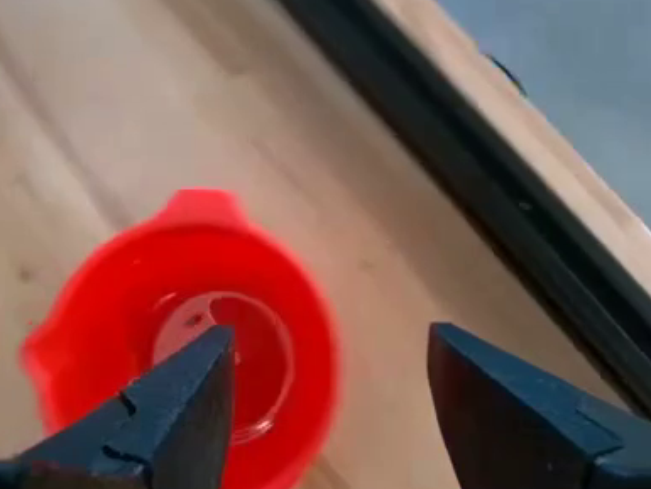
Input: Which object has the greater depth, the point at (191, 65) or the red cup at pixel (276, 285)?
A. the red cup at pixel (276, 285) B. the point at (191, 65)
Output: B
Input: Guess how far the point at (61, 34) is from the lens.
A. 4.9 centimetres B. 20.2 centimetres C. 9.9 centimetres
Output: B
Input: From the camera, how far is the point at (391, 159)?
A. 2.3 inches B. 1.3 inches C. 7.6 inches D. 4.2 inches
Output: C
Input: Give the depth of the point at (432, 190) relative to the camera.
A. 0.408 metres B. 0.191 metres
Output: B
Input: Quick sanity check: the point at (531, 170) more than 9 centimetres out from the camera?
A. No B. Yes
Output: B
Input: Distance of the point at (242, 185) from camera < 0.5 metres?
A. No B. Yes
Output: B
